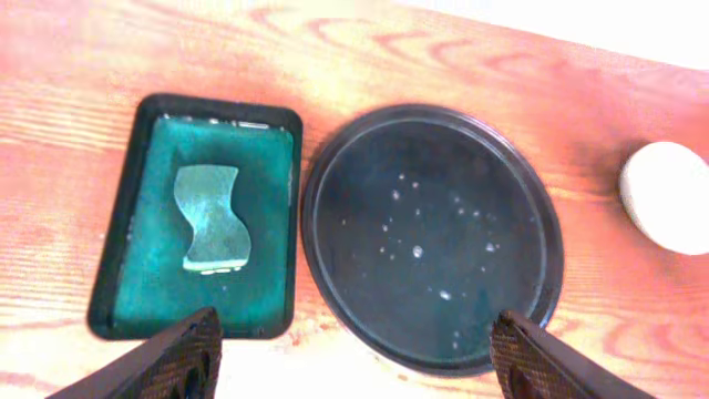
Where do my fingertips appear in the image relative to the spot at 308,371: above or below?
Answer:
The fingertips appear above the spot at 308,371 in the image.
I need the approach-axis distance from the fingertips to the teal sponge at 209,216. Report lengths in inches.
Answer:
Counting only the direction the gripper points, the teal sponge at 209,216 is ahead of the jaw tips by 10.5 in.
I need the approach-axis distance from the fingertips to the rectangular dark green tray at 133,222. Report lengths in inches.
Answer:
Counting only the direction the gripper points, the rectangular dark green tray at 133,222 is ahead of the jaw tips by 10.5 in.
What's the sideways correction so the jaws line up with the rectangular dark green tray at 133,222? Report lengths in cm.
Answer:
Taken left-right from the claw, the rectangular dark green tray at 133,222 is located 24.5 cm to the left.
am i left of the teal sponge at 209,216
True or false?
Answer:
false
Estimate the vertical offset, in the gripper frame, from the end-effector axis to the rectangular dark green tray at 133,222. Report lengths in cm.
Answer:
For the arm to point straight at the rectangular dark green tray at 133,222, its up/down shift in the tool frame is 12.1 cm down.
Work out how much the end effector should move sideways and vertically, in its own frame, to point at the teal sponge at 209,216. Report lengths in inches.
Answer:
To line the gripper up with the teal sponge at 209,216 in its own frame, it should move 6.3 in to the left and 4.5 in down.
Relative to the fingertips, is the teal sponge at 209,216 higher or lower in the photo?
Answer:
In the photo, the teal sponge at 209,216 appears higher than the fingertips.
